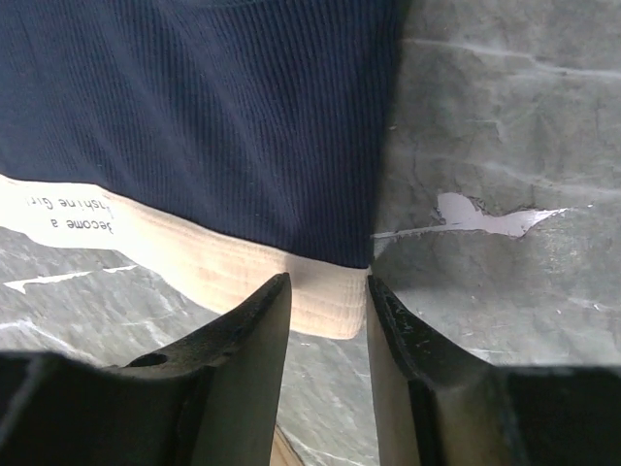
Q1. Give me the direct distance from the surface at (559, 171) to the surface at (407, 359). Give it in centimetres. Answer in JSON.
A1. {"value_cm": 6.9}

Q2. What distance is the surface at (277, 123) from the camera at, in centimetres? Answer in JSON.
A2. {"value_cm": 12.9}

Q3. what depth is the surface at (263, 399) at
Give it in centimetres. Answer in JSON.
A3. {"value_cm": 10.8}

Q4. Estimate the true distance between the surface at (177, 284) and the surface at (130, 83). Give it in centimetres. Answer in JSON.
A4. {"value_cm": 8.9}

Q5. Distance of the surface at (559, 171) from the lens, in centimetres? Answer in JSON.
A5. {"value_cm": 10.5}

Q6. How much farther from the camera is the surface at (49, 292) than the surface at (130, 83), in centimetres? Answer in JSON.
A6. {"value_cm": 11.9}

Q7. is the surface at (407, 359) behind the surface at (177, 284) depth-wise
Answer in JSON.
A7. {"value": false}

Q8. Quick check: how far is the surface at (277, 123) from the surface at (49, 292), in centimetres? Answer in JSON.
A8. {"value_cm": 22.0}

